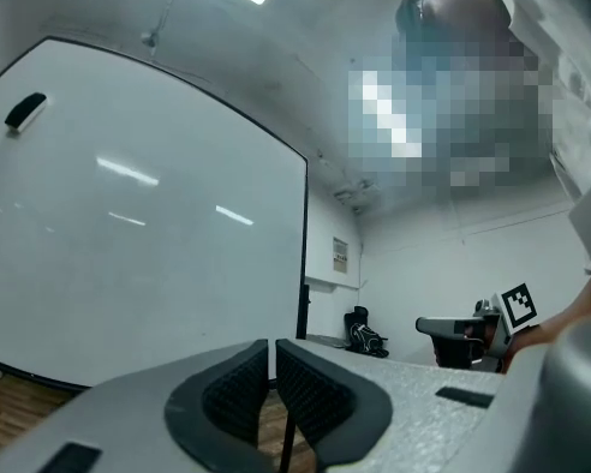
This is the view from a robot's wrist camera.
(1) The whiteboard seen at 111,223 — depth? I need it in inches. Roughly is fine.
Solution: about 11 in
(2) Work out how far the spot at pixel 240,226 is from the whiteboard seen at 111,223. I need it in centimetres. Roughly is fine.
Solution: about 36 cm
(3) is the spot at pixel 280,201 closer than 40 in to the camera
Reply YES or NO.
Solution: YES
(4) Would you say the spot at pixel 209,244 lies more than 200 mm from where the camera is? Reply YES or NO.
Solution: YES
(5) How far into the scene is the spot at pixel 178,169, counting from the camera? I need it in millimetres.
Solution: about 444 mm
